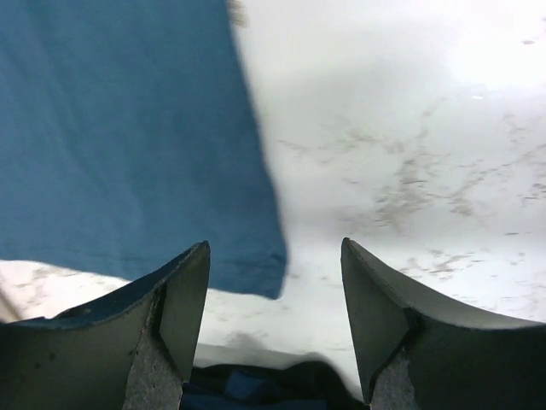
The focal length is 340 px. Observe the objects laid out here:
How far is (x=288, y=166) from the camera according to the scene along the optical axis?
17.2cm

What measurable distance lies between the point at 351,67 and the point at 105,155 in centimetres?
15.5

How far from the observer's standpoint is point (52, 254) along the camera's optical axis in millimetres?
280

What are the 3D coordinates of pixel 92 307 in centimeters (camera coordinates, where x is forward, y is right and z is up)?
(7.8, -4.4, -2.4)

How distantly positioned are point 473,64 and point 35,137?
250 millimetres

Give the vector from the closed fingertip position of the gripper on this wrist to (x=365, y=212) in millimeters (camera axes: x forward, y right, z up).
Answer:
(23, 47, 15)

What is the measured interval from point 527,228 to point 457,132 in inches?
2.25

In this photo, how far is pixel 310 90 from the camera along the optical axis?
0.15 meters

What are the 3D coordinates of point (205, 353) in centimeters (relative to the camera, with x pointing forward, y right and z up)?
(29.2, -6.4, -12.9)

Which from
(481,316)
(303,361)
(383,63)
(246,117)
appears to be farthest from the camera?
(303,361)

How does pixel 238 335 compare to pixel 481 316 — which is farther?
pixel 238 335

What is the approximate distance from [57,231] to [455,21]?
0.29 m

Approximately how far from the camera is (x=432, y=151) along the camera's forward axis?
0.480 ft

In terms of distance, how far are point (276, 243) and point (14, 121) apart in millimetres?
187

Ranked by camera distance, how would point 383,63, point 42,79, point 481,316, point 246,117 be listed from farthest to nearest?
point 42,79 > point 246,117 > point 383,63 > point 481,316

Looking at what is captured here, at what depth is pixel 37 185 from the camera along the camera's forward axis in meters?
0.24

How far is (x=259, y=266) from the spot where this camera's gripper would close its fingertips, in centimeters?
6.2

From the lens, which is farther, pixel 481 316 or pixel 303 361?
pixel 303 361

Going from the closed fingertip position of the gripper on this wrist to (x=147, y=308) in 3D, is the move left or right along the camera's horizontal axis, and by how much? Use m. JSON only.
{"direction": "left", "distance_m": 0.030}

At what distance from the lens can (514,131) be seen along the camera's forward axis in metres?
0.13

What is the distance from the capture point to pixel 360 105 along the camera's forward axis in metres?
0.15

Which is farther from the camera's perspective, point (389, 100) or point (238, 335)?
point (238, 335)

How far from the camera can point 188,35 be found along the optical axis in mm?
152

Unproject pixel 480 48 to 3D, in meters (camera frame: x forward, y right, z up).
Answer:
(0.122, 0.075, 0.058)

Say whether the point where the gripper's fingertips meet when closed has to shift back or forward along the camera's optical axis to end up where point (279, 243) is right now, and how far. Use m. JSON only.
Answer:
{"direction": "forward", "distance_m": 0.046}

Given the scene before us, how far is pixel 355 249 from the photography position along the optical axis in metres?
0.13

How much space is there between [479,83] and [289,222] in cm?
11.0
